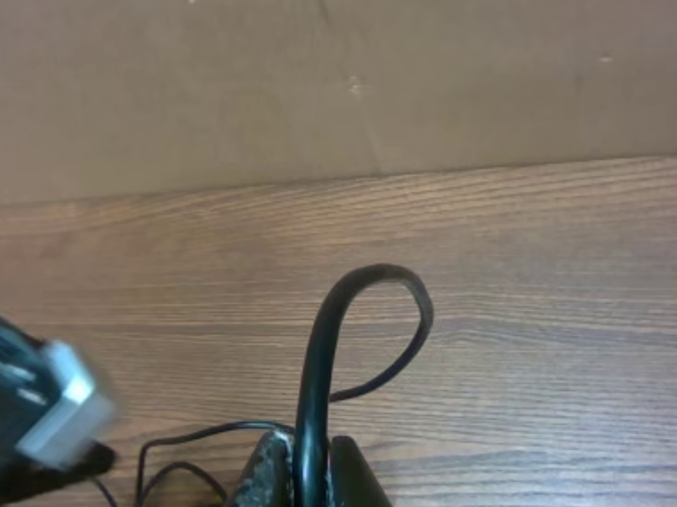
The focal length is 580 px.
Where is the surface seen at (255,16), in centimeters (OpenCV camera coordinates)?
(-6.4, -18.1, 43.9)

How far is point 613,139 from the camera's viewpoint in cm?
49.2

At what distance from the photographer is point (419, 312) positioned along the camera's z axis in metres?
0.485

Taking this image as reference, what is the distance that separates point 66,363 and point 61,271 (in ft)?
1.422

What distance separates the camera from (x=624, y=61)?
0.428 meters

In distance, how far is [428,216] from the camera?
21.05 inches

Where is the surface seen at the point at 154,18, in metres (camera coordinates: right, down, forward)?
(-0.147, -0.187, 0.453)

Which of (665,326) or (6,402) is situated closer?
(6,402)

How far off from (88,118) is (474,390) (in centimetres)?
44.4

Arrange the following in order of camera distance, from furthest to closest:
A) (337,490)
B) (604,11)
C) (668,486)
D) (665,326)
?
(665,326)
(604,11)
(668,486)
(337,490)

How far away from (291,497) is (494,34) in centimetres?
41.7

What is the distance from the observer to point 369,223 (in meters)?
0.550

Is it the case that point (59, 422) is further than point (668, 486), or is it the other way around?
point (668, 486)

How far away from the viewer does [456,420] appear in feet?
1.413

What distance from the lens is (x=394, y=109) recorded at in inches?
19.74

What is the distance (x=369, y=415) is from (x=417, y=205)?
0.201 m

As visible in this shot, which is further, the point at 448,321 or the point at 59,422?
the point at 448,321

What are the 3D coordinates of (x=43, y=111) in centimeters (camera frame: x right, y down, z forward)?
(-29.5, -14.3, 56.7)

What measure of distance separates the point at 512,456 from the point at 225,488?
22.1 centimetres

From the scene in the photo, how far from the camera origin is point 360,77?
476mm

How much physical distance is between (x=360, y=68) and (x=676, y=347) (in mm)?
315

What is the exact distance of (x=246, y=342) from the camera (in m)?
0.520

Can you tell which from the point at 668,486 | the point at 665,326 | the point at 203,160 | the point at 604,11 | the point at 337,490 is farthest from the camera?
the point at 203,160
